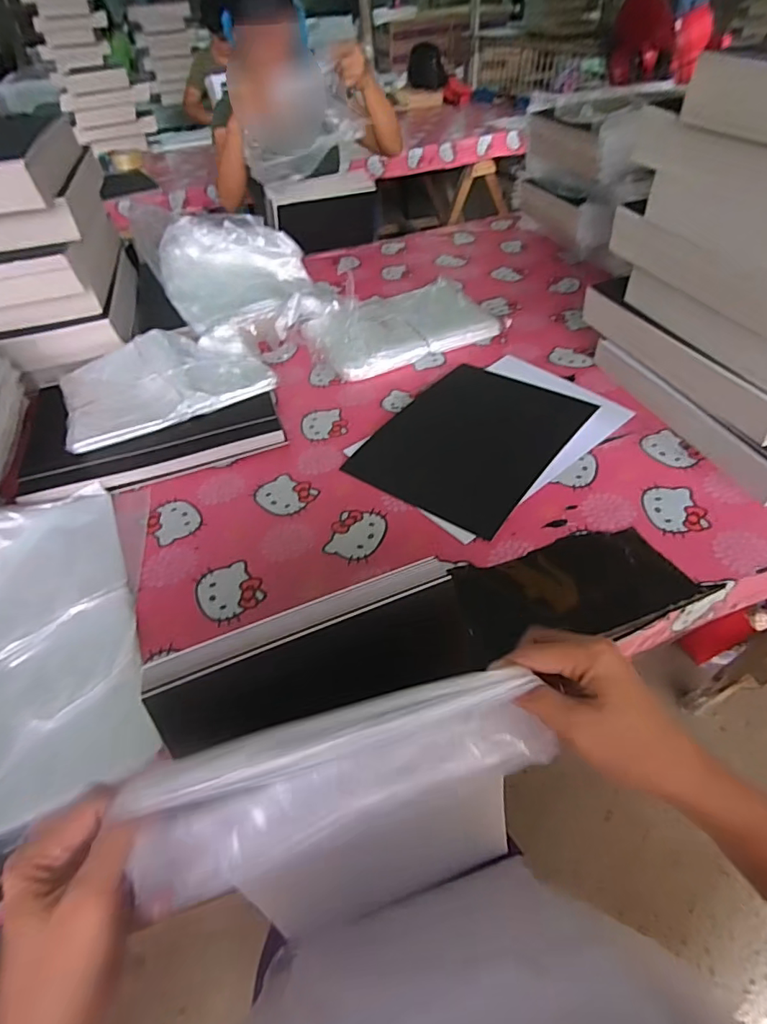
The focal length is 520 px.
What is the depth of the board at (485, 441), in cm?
77.6
